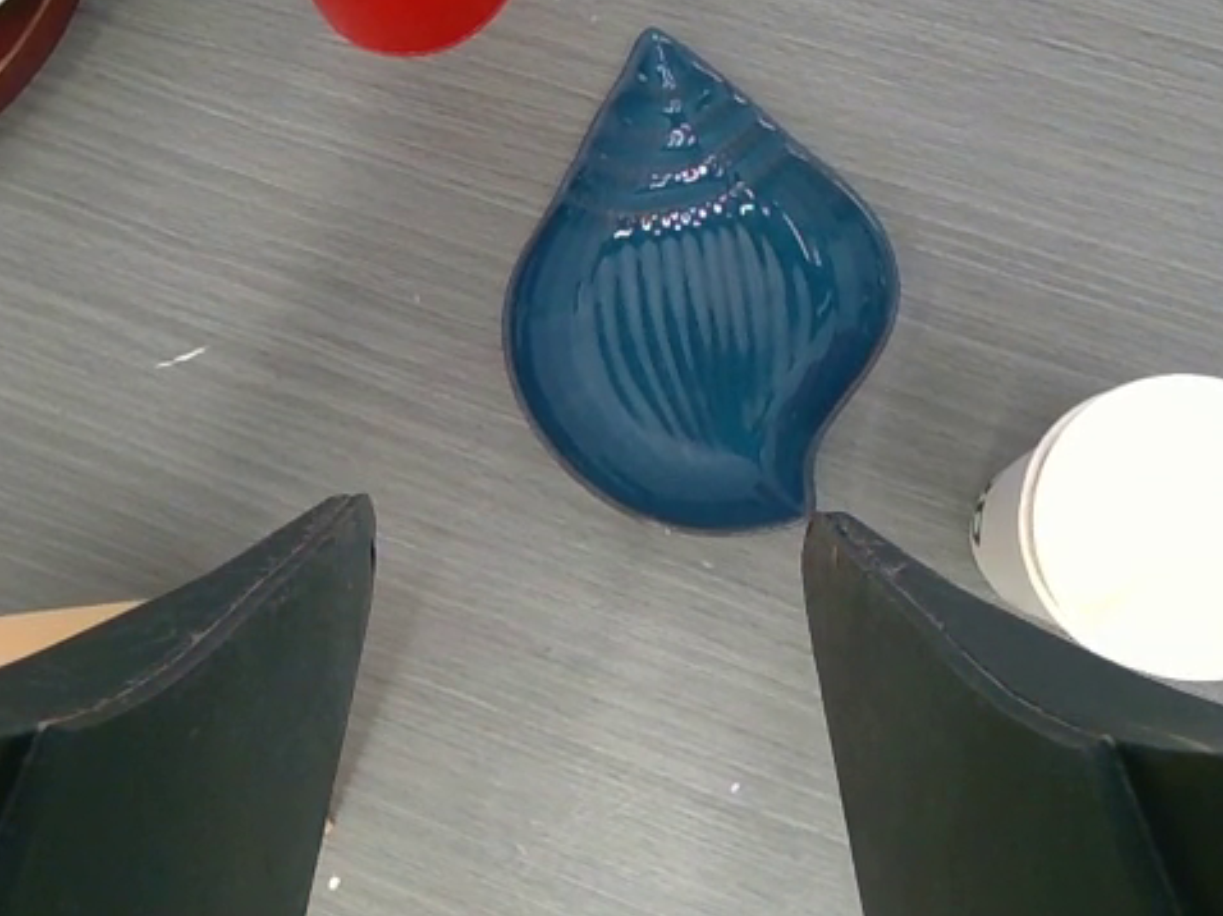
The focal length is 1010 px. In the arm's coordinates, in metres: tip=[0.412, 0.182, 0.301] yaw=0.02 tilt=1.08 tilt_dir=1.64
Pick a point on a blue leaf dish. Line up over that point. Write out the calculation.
Blue leaf dish: pixel (704, 292)
Where the gripper would land: (656, 588)
Offset right in the image ≈ 0.021 m
Offset up in the image ≈ 0.123 m
Image right, in the arm's axes = (cos(yaw), sin(yaw)) = (cos(0.02), sin(0.02)) = (1.000, 0.020)
Image up, in the arm's axes = (-sin(yaw), cos(yaw)) = (-0.020, 1.000)
Move = offset right × image right + offset up × image up = 0.021 × (1.000, 0.020) + 0.123 × (-0.020, 1.000) = (0.019, 0.123) m
Target = tip + move = (0.412, 0.182) + (0.019, 0.123) = (0.431, 0.305) m
Length of the move = √(0.019² + 0.123²) = 0.124 m
Lined up before the move (within 0.02 m)? 0.124 ≥ 0.02, so no
